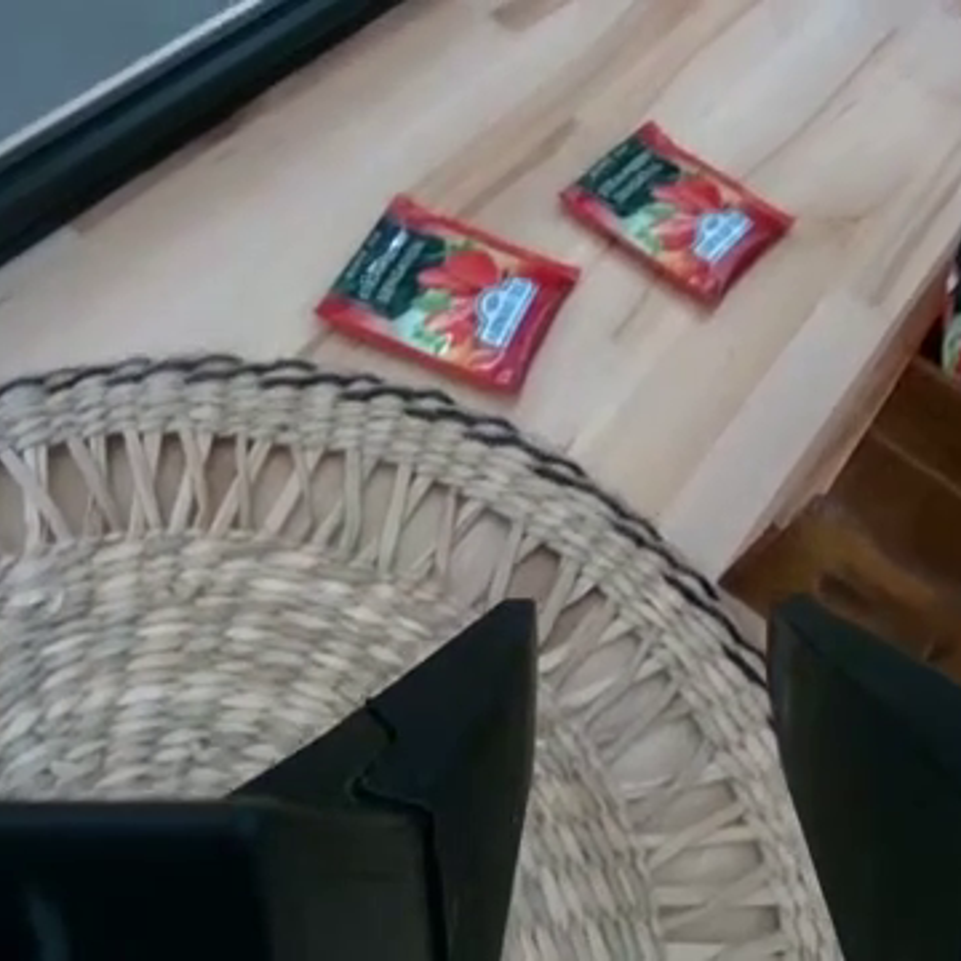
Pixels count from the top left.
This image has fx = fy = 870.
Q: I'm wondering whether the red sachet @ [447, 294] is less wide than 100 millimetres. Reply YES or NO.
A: YES
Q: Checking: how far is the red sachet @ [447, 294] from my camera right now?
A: 305 millimetres
